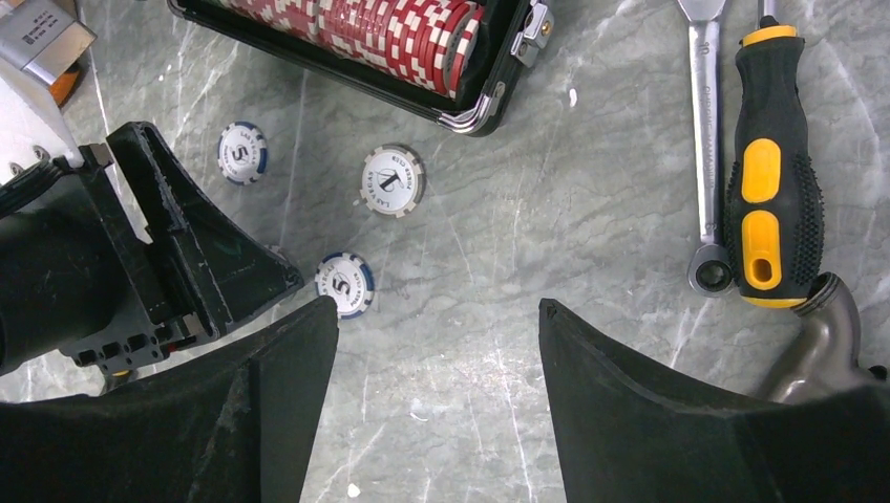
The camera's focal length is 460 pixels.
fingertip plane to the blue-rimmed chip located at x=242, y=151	15.0 centimetres.
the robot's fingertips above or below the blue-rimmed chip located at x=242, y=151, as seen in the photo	Below.
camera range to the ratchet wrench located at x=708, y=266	19.3 centimetres.
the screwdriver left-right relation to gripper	Right.
